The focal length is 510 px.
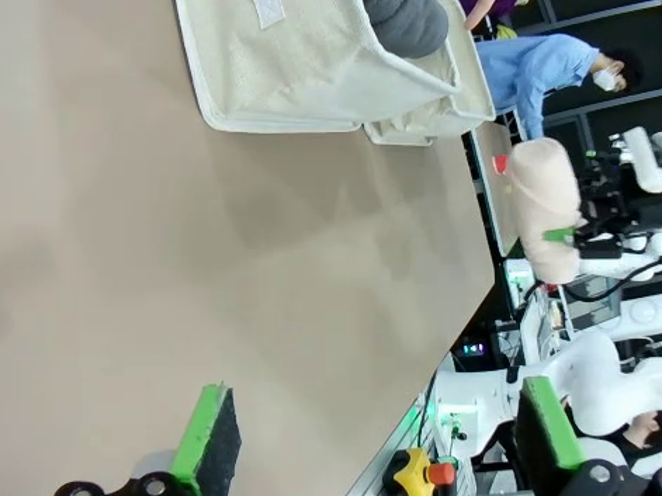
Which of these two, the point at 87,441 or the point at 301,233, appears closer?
the point at 87,441

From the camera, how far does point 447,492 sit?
883mm

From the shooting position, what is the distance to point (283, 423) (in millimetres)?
364

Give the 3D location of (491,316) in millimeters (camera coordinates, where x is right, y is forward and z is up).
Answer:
(682, 2091, -295)

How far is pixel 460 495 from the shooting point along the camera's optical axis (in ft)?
3.373

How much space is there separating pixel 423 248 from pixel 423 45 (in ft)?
1.102

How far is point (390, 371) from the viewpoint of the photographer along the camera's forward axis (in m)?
0.547

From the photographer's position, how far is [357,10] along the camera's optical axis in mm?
290

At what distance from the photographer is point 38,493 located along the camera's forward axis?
7.48 inches

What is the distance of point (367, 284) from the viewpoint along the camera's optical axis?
0.540 metres

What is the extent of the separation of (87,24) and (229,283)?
196 millimetres

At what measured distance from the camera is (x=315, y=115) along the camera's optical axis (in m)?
0.409

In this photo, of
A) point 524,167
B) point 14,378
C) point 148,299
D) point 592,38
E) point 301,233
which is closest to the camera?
point 14,378

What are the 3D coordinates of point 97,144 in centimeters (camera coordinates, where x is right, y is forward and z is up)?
(-13.4, 26.7, 5.9)

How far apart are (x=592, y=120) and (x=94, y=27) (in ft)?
14.454

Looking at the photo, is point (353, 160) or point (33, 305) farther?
point (353, 160)

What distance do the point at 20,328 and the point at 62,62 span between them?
0.148 metres

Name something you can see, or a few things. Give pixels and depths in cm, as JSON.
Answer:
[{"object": "peach-pink towel", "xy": [543, 203], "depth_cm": 57.0}]
